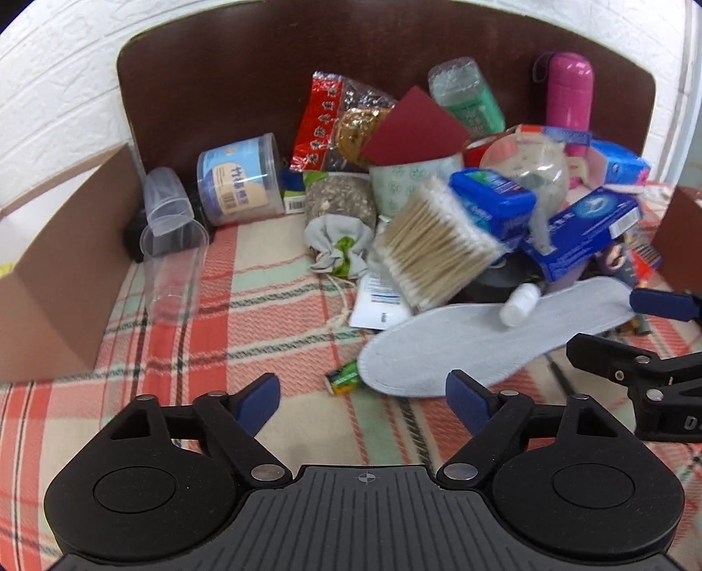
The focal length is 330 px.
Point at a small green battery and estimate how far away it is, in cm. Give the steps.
Position in the image: (345, 377)
Opposite edges: (327, 388), (358, 372)
Size in pixels = √((358 - 327)² + (388 - 372)²) = 35 px
Physical size ≈ 2.2 cm
Depth = focal length · physical size / size in pixels = 330 · 2.2 / 35 = 20.7 cm
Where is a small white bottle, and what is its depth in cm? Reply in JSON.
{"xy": [520, 304], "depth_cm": 19.8}
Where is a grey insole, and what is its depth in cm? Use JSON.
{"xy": [483, 343], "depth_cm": 20.0}
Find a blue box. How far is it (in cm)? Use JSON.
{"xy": [584, 237], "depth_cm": 20.6}
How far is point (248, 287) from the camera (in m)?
0.27
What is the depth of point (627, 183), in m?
0.37
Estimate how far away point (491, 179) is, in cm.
22.4
